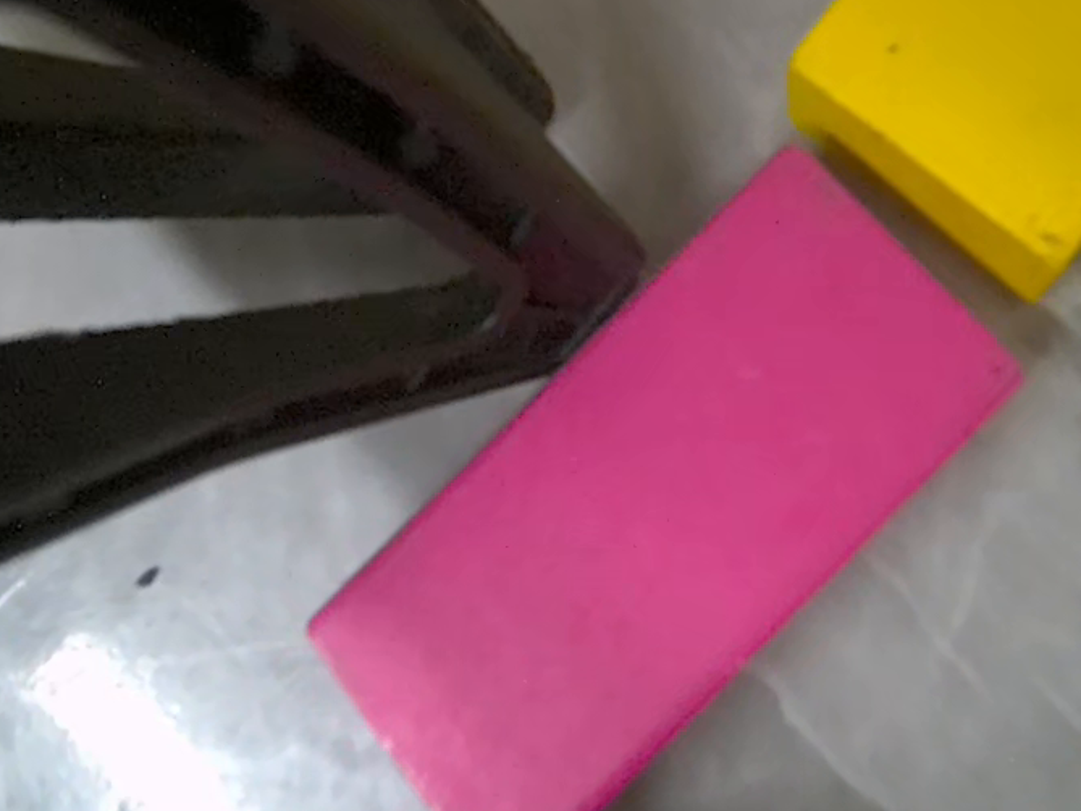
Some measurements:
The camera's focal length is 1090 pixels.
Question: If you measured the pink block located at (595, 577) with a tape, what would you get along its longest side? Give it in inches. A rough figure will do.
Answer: 2 inches

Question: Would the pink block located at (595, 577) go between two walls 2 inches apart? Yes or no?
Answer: yes

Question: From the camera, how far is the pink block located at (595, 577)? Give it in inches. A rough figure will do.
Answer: 4 inches

